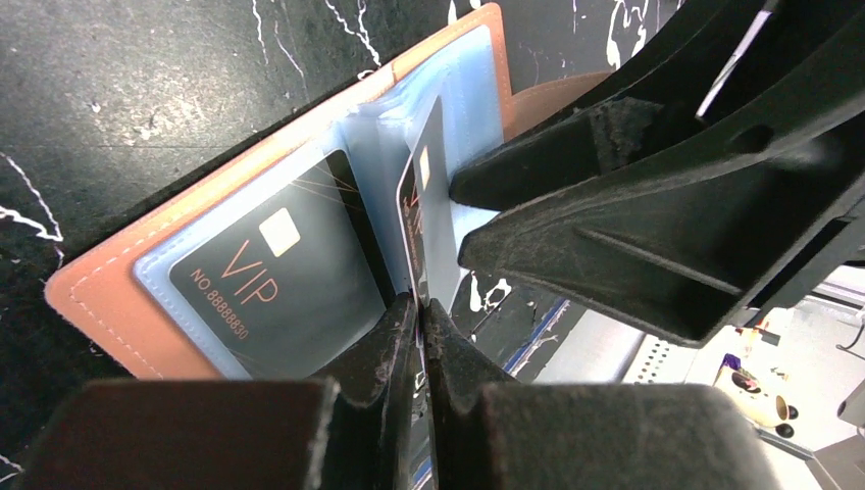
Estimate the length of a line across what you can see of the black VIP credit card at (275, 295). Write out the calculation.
Actual size ~ 5.5 cm
Opposite edges: (218, 336), (370, 227)
Size in pixels = sqrt((370 - 218)**2 + (336 - 227)**2) = 187 px
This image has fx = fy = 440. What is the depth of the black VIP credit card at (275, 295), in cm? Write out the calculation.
Depth = focal length * actual size / size in pixels = 440 * 5.5 / 187 = 12.9 cm
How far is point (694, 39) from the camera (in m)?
0.137
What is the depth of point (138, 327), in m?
0.096
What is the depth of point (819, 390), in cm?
257.3
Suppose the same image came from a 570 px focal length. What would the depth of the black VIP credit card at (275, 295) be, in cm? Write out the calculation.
Depth = focal length * actual size / size in pixels = 570 * 5.5 / 187 = 16.8 cm
